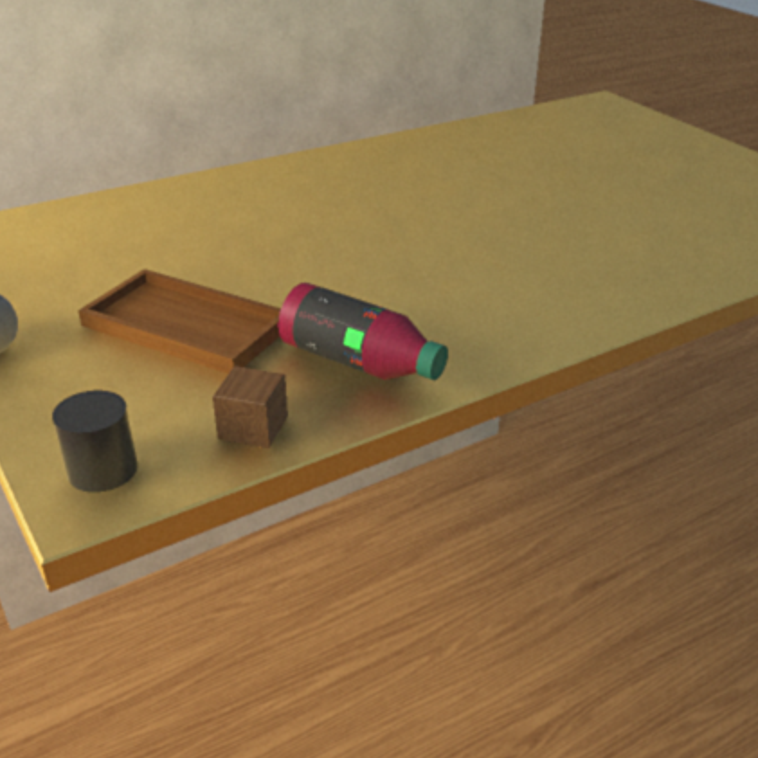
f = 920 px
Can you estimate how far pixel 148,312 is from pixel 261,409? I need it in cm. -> 23 centimetres
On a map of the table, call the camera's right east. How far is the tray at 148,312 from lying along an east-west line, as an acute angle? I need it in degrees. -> 28 deg
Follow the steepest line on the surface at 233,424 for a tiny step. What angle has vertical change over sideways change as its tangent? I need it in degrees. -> 90 deg
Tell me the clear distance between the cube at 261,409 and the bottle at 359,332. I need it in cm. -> 7 centimetres
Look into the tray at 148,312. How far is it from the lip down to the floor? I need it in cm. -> 1 centimetre
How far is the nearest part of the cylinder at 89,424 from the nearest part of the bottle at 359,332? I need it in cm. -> 17 centimetres
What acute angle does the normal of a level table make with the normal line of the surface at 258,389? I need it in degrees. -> 0 deg
